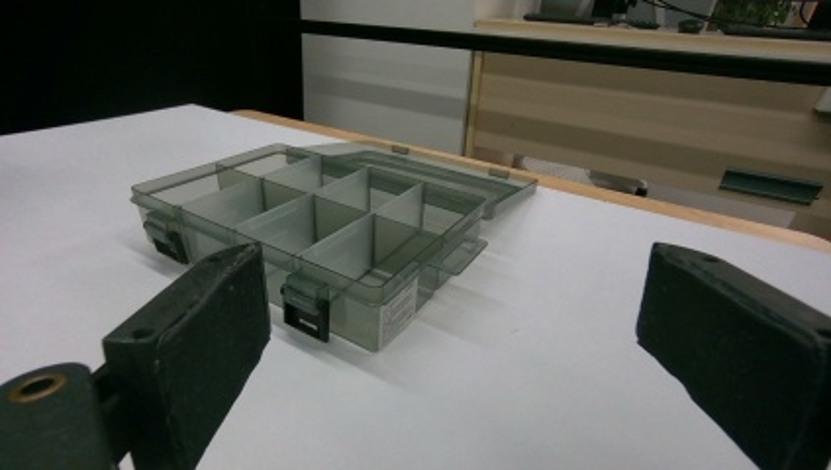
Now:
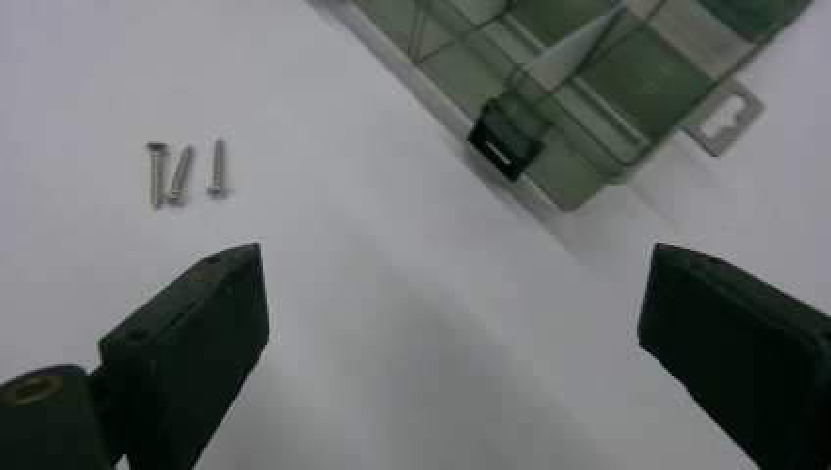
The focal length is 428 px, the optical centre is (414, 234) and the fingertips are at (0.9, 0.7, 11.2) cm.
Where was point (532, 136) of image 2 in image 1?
[314, 296]
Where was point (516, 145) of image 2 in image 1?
[310, 308]
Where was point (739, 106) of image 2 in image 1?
[470, 246]
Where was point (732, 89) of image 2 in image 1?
[462, 239]
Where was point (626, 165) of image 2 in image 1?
[380, 288]
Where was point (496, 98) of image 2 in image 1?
[289, 282]
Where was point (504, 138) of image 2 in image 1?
[301, 306]
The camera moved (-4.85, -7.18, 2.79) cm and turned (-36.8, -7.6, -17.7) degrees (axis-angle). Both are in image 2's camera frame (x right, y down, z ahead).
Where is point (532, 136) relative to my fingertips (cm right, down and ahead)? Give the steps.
In image 1: (314, 296)
Lens distortion: small
Without the rotation = (314, 296) rotated by (36.8, 7.6, 17.7) degrees = (395, -23)
Shift in y = -23 - 136 = -159 px
Pixels from centre = -23 - 234 = -257 px
Depth = (focal length × move down - pixels from centre × move ahead) / shift = (428 × (-7.18) - (-257) × 2.79) / (-159) = (-3073.04 - (-717.03)) / (-159) = -2356.01 / (-159) = 14.8 cm
Right of the camera = (x - centre x) × depth / focal length = (532 - 414) × 14.8 / 428 = 4.1 cm
Down from the camera = (y - centre y) × depth / focal length = (136 - 234) × 14.8 / 428 = -3.4 cm
Offset = (right, down, depth) - fingertips = (4.1, -3.4, 14.8) - (0.9, 0.7, 11.2) = (3.2, -4.1, 3.6) cm
Between the fingers? no
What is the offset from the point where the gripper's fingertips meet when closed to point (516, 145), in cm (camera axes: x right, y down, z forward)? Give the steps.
In image 1: (310, 308)
Lens distortion: small
Without the rotation = (310, 308) rotated by (36.8, 7.6, 17.7) degrees = (388, -10)
Shift in y = -10 - 145 = -155 px
Pixels from centre = -10 - 234 = -244 px
Depth = (focal length × move down - pixels from centre × move ahead) / shift = (428 × (-7.18) - (-244) × 2.79) / (-155) = (-3073.04 - (-680.76)) / (-155) = -2392.28 / (-155) = 15.4 cm
Right of the camera = (x - centre x) × depth / focal length = (516 - 414) × 15.4 / 428 = 3.7 cm
Down from the camera = (y - centre y) × depth / focal length = (145 - 234) × 15.4 / 428 = -3.2 cm
Offset = (right, down, depth) - fingertips = (3.7, -3.2, 15.4) - (0.9, 0.7, 11.2) = (2.8, -3.9, 4.2) cm
Between the fingers? no
